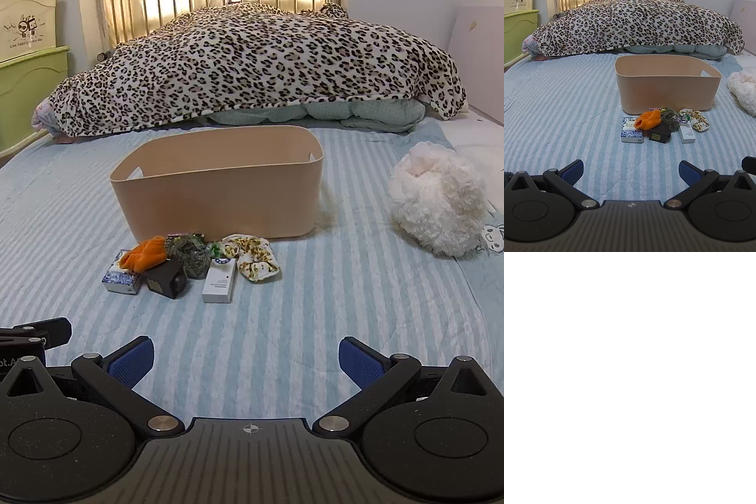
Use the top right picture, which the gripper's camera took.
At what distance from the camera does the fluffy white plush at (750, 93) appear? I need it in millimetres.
around 338 millimetres
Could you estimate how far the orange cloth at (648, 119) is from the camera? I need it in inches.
around 11.6 inches
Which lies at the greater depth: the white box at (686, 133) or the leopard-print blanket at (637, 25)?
the leopard-print blanket
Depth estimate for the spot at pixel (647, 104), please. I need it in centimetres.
around 35.3 centimetres
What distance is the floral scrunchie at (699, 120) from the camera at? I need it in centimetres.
around 33.3 centimetres
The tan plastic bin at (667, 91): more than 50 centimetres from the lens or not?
no
